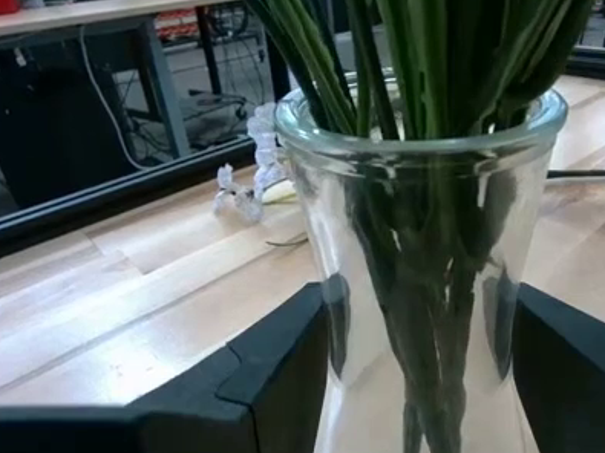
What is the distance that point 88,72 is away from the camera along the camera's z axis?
2.296 metres

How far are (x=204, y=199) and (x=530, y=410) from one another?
337mm

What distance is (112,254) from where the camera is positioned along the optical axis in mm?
342

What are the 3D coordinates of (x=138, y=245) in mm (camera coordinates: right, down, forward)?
(-107, 13, 350)

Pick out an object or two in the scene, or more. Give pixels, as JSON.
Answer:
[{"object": "clear vase", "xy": [418, 257]}]

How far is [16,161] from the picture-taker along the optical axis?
2.153 meters

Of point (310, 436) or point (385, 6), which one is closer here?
point (385, 6)

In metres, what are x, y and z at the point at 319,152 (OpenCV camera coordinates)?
(0.003, -0.011, 0.072)

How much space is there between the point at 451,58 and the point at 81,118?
2437mm

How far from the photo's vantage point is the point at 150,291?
0.983ft

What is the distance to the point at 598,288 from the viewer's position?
23.8 centimetres

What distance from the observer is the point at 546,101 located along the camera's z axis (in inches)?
2.80

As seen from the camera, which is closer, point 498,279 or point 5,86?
point 498,279

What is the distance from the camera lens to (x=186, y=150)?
103.78 inches

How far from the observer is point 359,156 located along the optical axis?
0.068 meters

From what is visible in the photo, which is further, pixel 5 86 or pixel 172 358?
pixel 5 86

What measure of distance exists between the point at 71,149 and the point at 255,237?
2.119 m

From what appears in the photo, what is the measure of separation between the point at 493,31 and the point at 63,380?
24.6cm
